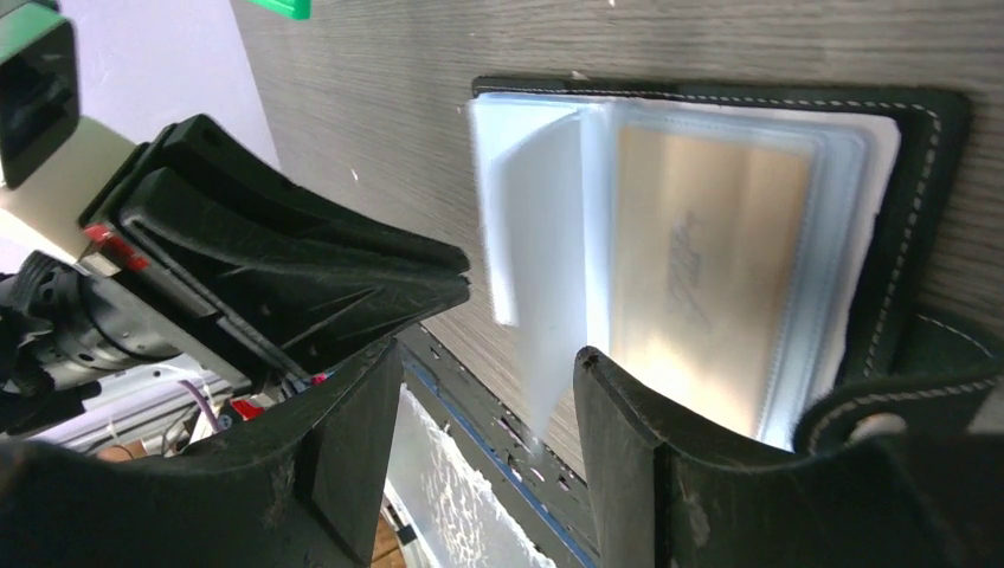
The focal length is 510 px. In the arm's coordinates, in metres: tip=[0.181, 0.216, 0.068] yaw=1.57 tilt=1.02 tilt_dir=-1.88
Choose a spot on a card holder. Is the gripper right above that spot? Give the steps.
Card holder: at (928, 113)
Where the gripper would land: (611, 298)
Offset right in the picture: about 0.061 m
Offset up in the picture: about 0.076 m
Picture right, in the arm's axes = (cos(yaw), sin(yaw)) = (cos(1.57), sin(1.57)) = (0.001, 1.000)
Picture up, in the arm's axes = (-sin(yaw), cos(yaw)) = (-1.000, 0.001)
Move = offset right * picture right + offset up * picture up = 0.061 * (0.001, 1.000) + 0.076 * (-1.000, 0.001) = (-0.076, 0.061) m
New position = tip + move = (0.181, 0.216) + (-0.076, 0.061) = (0.105, 0.277) m
Length of the move = sqrt((-0.076)^2 + 0.061^2) = 0.097 m
Lined up (within 0.02 m)? 0.097 >= 0.02, so no
